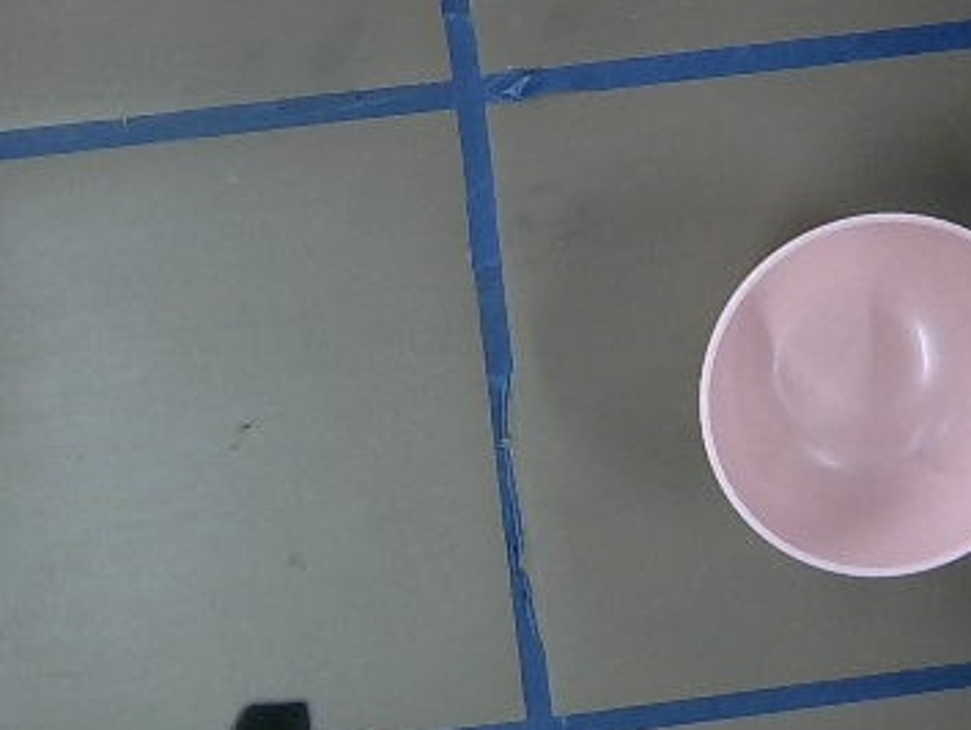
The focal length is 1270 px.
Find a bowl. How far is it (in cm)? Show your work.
Location: (881, 366)
Endpoints: (883, 215), (883, 574)
Span in pixels = 574 - 215 = 359 px
True span ≈ 11.7 cm
Depth = focal length × true span / span in pixels = 1270 × 11.7 / 359 = 41.4 cm
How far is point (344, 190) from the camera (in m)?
0.442
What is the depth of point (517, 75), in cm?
44.0
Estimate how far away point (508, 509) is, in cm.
46.2
